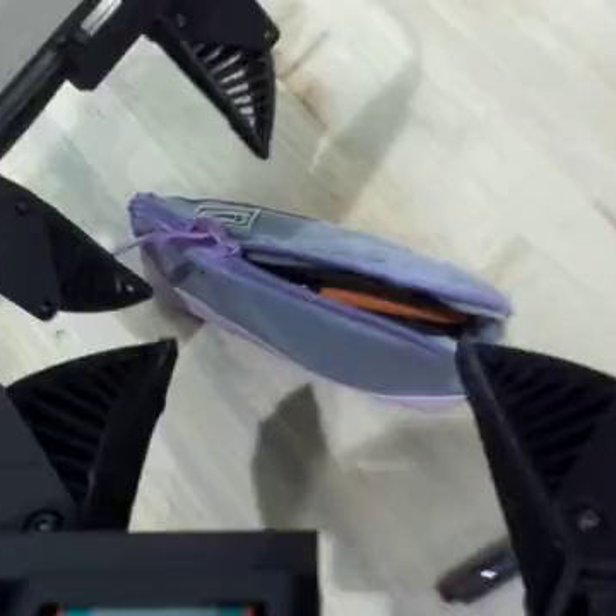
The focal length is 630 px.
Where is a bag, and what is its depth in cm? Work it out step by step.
Position in the image: (349, 305)
Endpoints: (284, 355), (333, 225)
Apparent size = √((333 - 284)² + (355 - 225)²) = 139 px
Real size ≈ 7.7 cm
Depth = focal length × real size / apparent size = 630 × 7.7 / 139 = 34.9 cm
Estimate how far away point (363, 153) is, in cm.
40.4
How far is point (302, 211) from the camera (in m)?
0.406
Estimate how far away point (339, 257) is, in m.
0.330
